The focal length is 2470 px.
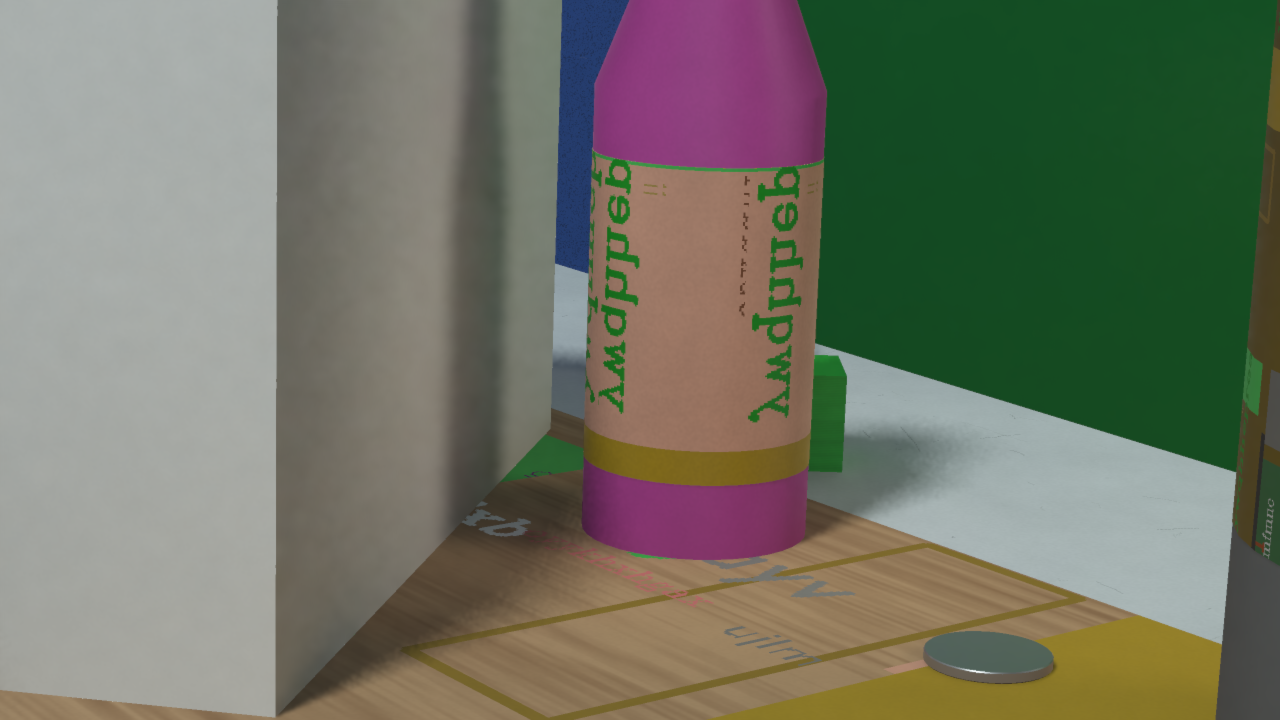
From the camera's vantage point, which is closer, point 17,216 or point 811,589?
point 17,216

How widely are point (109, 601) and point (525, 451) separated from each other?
177mm

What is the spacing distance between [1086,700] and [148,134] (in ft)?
0.584

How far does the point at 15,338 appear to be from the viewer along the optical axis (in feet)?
1.266

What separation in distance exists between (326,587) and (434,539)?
0.070 meters

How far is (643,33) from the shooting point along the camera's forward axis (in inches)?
18.56

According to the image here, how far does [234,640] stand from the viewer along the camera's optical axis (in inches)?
15.33

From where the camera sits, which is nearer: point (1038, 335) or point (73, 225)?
point (73, 225)

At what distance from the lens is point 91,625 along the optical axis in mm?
394

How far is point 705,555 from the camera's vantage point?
19.00 inches

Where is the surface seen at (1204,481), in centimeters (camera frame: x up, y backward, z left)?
(-2.7, -55.8, -12.7)

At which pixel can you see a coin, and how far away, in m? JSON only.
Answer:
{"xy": [988, 657], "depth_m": 0.425}

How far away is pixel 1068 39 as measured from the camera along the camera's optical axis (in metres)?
0.915

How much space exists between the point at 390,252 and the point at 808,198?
0.288 feet

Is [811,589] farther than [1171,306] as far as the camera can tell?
No

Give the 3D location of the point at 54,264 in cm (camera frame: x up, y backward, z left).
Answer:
(1.5, -38.2, 9.1)

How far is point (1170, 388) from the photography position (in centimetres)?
88.8

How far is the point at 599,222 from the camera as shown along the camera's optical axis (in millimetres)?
482
